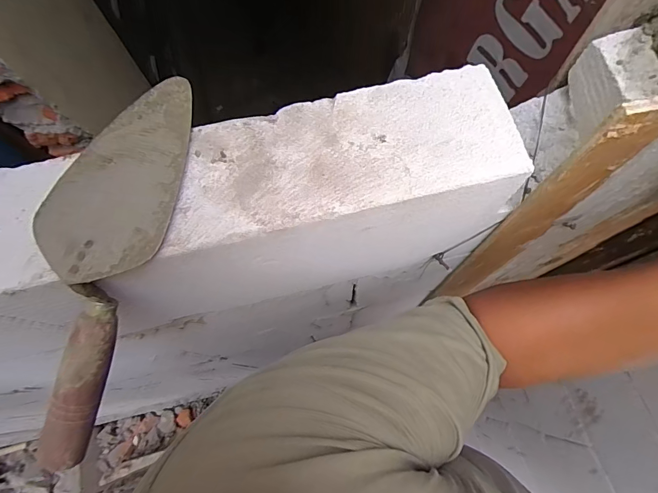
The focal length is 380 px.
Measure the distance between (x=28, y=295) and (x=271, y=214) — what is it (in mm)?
180

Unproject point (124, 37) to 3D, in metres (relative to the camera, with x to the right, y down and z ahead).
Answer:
(-0.731, -0.749, 1.366)

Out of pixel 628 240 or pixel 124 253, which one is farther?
pixel 628 240

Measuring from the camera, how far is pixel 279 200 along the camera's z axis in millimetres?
268

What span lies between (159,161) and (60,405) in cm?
18.9

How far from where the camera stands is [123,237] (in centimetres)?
25.6

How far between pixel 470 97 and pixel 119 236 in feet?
0.895

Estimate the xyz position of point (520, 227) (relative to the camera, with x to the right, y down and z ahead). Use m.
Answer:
(0.183, -0.019, 0.365)

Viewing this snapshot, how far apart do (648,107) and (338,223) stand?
18.9 centimetres

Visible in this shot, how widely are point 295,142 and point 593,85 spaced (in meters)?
0.249

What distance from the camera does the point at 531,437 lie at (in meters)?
0.985

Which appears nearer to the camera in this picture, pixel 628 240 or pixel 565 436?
pixel 628 240

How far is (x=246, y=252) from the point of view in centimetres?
28.8

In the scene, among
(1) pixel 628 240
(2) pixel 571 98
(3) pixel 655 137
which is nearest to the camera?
(3) pixel 655 137

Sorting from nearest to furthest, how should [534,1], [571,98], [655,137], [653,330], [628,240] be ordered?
1. [655,137]
2. [653,330]
3. [571,98]
4. [628,240]
5. [534,1]

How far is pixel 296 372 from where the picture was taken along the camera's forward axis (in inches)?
9.24

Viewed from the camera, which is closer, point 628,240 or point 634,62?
point 634,62

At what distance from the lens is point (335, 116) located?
289 mm

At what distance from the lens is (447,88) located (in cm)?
29.2

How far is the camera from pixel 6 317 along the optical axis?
0.300 m

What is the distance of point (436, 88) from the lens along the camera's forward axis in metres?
0.293

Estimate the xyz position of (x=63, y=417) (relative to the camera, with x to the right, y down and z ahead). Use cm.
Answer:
(-19.1, 12.3, 27.4)

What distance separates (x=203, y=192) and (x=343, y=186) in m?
0.100
